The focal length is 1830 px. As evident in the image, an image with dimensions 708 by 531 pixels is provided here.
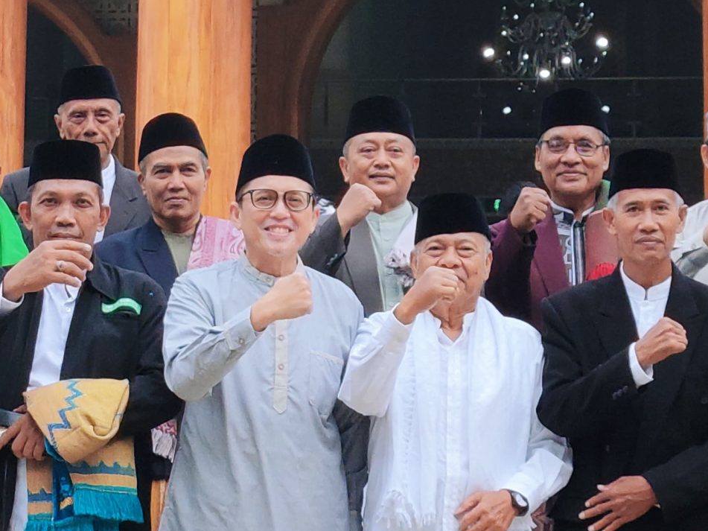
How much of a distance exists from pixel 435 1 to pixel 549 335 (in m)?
7.17

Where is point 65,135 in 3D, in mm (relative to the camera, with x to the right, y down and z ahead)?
(-864, -387, 5484)

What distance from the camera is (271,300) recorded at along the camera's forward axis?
12.0 ft

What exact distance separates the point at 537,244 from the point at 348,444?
0.87 metres

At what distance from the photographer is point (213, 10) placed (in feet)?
22.8

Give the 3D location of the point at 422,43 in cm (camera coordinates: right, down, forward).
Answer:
(40, -131, 1091)

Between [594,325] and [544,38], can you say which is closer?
[594,325]

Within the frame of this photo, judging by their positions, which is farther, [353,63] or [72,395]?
[353,63]

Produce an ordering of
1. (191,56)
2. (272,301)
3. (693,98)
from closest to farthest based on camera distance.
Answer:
(272,301) < (191,56) < (693,98)

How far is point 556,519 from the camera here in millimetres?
3927

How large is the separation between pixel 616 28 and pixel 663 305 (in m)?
6.98

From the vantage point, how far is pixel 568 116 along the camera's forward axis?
466 centimetres

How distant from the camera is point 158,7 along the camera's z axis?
679 cm

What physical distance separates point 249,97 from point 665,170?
4950 mm

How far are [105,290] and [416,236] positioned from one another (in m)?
0.69

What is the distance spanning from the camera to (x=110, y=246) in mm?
4496

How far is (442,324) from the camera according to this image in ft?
13.0

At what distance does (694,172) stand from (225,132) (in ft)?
14.4

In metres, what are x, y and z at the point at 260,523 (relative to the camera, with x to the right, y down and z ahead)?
(-0.19, 0.54, 3.81)

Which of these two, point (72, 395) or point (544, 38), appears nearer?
point (72, 395)

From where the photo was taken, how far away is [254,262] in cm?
403

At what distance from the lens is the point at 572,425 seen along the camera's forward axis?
3805mm

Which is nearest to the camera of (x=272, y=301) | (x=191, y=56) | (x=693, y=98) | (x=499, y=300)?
(x=272, y=301)
